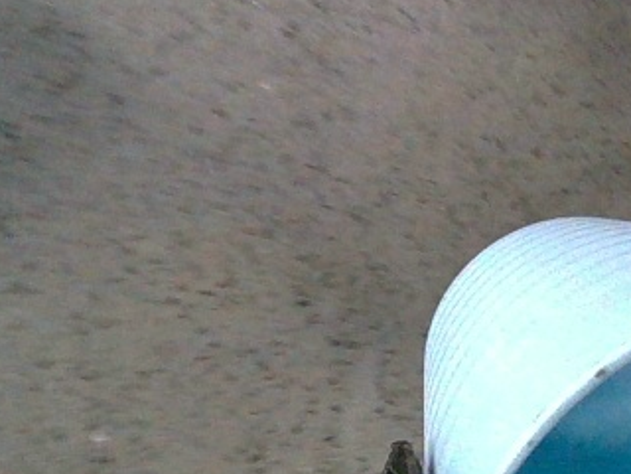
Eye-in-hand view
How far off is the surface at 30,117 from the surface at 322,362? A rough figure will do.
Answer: 4 inches
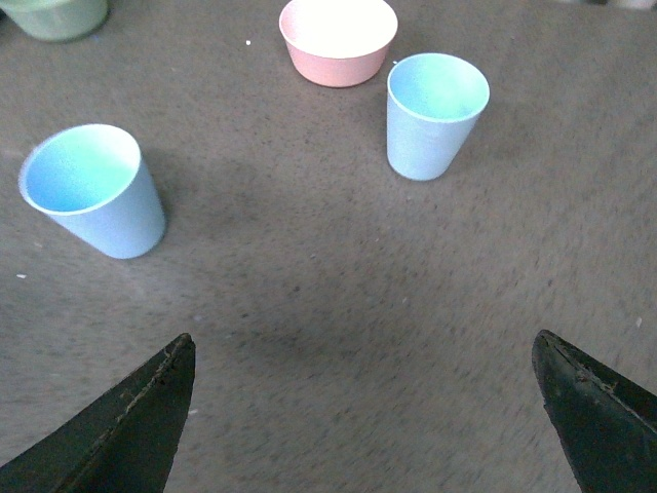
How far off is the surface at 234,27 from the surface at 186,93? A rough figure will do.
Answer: 5 inches
